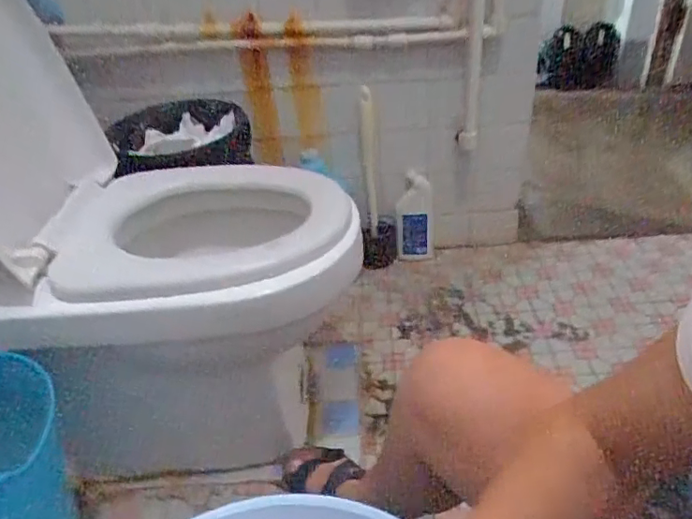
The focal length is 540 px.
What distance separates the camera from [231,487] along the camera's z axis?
91.7 centimetres

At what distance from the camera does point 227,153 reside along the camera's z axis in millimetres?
1054

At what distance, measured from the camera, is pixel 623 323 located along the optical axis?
1.16m

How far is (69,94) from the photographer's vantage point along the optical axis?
2.707 ft

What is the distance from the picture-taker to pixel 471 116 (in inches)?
49.66

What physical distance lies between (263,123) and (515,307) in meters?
0.75

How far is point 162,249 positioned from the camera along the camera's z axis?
3.362 ft

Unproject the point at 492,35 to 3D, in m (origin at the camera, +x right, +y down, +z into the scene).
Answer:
(0.310, -0.475, 1.131)

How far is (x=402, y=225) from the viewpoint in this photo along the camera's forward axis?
4.348ft

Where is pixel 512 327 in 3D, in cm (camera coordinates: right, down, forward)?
(36.2, 14.7, 115.5)

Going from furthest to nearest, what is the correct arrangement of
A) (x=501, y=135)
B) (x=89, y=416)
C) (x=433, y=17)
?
(x=501, y=135), (x=433, y=17), (x=89, y=416)

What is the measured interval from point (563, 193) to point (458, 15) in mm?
615

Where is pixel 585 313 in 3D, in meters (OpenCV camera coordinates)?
(0.536, 0.120, 1.187)

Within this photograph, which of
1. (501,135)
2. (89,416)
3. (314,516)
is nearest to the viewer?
(314,516)

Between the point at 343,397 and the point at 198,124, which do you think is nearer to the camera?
the point at 343,397

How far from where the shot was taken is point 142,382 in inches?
35.66

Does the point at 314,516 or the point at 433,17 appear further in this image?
the point at 433,17

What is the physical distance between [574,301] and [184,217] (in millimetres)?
867

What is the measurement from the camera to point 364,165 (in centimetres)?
126.0

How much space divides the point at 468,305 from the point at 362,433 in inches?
15.63

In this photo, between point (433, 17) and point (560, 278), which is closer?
point (433, 17)

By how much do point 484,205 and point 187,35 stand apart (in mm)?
799

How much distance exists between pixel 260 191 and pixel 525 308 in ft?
2.20
